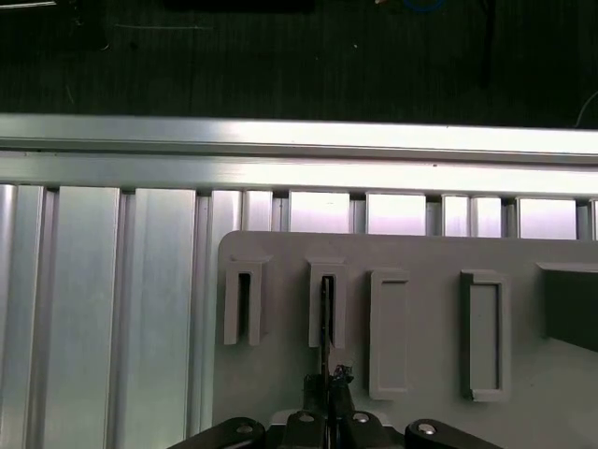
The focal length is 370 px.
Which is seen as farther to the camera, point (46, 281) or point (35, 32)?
point (35, 32)

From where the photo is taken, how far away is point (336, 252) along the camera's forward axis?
0.594ft

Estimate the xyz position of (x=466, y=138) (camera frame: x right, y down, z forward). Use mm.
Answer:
(88, -47, 192)

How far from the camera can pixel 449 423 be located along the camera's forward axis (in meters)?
0.177

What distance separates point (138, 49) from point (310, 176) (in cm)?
103.8

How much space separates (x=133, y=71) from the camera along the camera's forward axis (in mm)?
1003

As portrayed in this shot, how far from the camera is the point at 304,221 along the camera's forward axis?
188 millimetres

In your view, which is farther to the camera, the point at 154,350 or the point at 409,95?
the point at 409,95

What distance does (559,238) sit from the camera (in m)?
0.190

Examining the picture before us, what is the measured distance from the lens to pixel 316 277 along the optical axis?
0.163 meters

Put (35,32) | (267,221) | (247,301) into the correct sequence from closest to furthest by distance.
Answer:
(247,301) → (267,221) → (35,32)

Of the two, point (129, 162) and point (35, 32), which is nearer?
point (129, 162)

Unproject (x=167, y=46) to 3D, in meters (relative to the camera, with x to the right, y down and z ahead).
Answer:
(-0.356, -0.501, 1.005)

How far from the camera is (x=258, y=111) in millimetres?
999

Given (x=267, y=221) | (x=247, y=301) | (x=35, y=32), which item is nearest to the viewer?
(x=247, y=301)

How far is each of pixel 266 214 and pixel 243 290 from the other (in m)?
0.043

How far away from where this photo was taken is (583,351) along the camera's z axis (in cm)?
18.1

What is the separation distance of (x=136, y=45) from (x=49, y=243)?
39.97 inches

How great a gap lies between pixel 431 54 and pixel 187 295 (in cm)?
107.2

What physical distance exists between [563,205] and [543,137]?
1.47 inches

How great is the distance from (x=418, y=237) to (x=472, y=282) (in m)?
0.033

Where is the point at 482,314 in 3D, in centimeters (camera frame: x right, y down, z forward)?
(8.7, 4.0, 17.2)

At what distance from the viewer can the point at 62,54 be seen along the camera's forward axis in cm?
100.7
